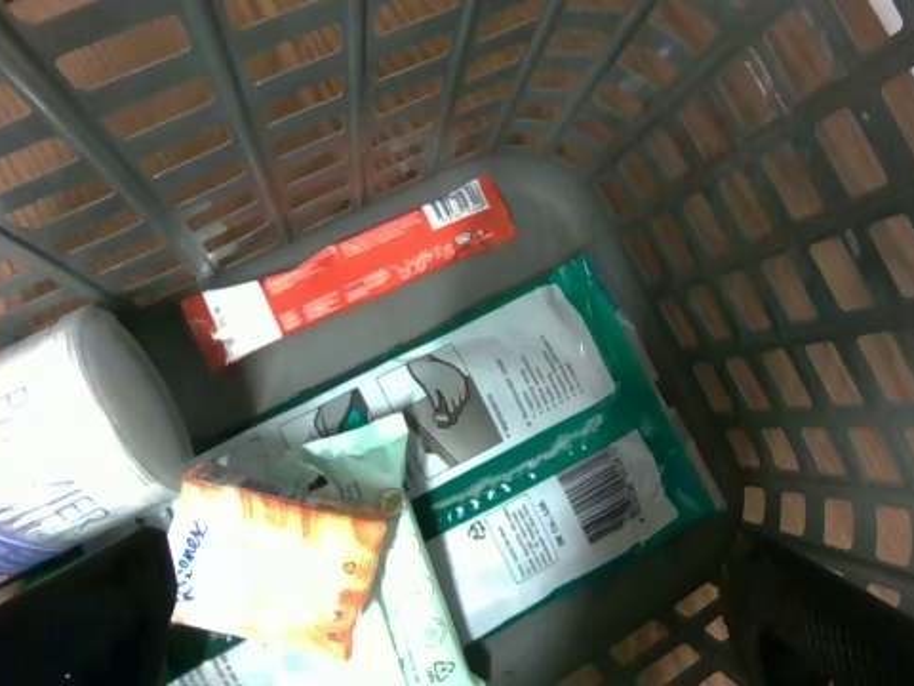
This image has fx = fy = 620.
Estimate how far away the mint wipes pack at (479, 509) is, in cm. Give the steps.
Real size ~ 13.0 cm
Endpoints: (397, 353), (530, 606)
Size in pixels = sqrt((530 - 397)**2 + (606 - 353)**2) = 286 px
Depth = focal length * real size / size in pixels = 620 * 13.0 / 286 = 28.2 cm
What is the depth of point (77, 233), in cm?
18.3
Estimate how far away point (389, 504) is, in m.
0.246
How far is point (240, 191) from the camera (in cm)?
21.1
